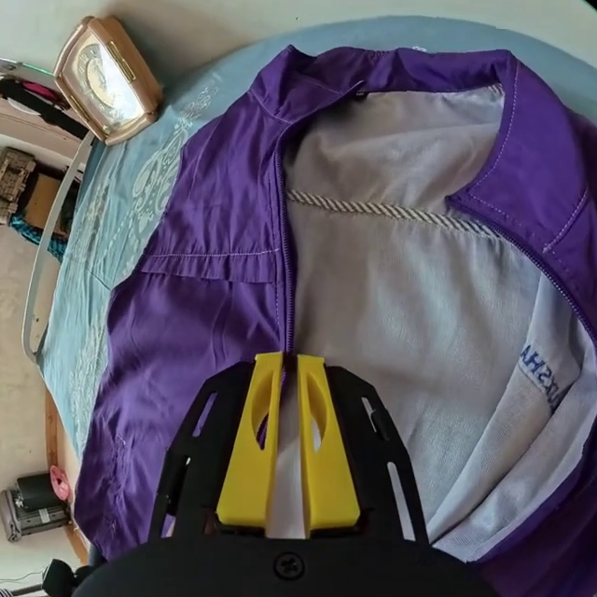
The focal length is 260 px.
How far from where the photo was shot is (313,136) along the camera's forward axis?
7.52 inches

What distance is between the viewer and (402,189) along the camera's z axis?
0.161 metres

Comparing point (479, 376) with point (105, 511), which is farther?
point (105, 511)

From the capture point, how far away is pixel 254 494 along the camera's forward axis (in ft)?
0.173

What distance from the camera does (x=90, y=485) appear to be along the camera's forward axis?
0.826 feet

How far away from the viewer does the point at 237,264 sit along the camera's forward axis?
21.0 centimetres

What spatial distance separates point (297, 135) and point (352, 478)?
0.753ft

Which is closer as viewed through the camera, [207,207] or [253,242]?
[253,242]

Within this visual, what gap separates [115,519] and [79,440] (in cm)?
22.2

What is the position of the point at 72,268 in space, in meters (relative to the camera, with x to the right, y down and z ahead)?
(-0.574, -0.115, 0.530)

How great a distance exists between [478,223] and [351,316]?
0.101 metres

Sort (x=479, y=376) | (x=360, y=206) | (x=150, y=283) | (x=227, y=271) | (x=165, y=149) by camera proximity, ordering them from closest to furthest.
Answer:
(x=479, y=376) → (x=360, y=206) → (x=227, y=271) → (x=150, y=283) → (x=165, y=149)

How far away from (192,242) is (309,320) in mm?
153

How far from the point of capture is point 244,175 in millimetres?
226

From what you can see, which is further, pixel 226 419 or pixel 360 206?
pixel 360 206

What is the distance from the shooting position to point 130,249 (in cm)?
35.4

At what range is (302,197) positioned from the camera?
188 millimetres

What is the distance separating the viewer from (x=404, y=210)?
0.162 meters

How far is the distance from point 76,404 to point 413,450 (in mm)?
600

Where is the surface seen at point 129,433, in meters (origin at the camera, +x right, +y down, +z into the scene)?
(-0.213, 0.155, 0.251)

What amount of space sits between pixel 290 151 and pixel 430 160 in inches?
4.12

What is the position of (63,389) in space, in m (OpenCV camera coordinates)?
(-0.560, 0.177, 0.440)

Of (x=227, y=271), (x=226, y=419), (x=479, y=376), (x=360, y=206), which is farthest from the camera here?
(x=227, y=271)
